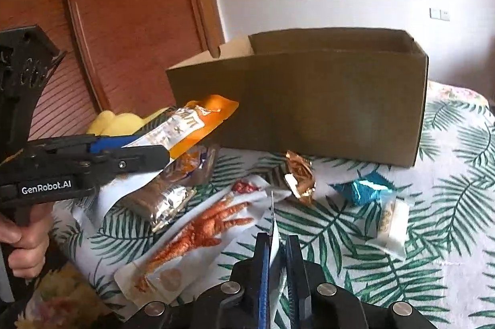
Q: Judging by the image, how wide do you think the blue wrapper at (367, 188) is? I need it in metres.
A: 0.024 m
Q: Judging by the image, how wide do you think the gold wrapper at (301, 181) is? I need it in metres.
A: 0.029 m
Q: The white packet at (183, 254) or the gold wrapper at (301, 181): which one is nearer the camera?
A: the white packet
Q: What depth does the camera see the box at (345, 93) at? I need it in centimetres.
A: 21.4 cm
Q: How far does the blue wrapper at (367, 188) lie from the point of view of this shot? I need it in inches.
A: 8.1 in
